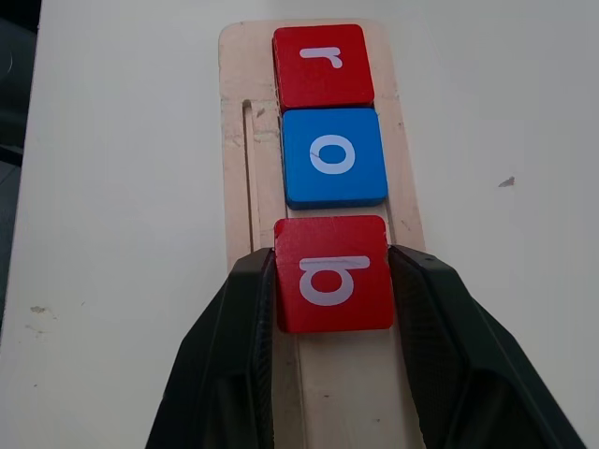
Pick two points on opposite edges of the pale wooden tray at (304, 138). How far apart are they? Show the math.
True size: about 6.1 cm
Edges: (223, 146), (404, 129)
Size in pixels = sqrt((404 - 223)^2 + (146 - 129)^2) = 182 px
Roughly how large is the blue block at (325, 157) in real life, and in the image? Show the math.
True size: about 3.0 cm
Edges: (283, 160), (383, 155)
Size in pixels = sqrt((383 - 283)^2 + (160 - 155)^2) = 100 px
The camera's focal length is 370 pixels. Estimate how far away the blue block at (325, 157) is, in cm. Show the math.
Distance = focal length * true size / size in pixels = 370 * 3.0 / 100 = 11.1 cm
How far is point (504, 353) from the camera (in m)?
0.063
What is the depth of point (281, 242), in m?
0.097
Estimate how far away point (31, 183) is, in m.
0.131
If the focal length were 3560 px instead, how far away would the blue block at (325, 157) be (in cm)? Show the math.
Distance = focal length * true size / size in pixels = 3560 * 3.0 / 100 = 106.8 cm
